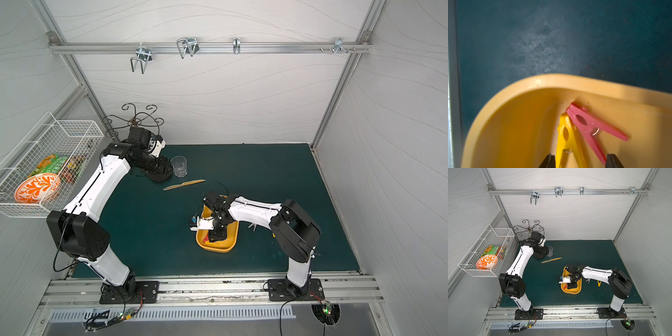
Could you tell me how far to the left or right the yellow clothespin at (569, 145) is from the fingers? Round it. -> 1 centimeter to the left
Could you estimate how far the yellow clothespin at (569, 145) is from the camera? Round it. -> 13 centimeters
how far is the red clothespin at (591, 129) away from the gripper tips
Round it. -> 4 centimeters
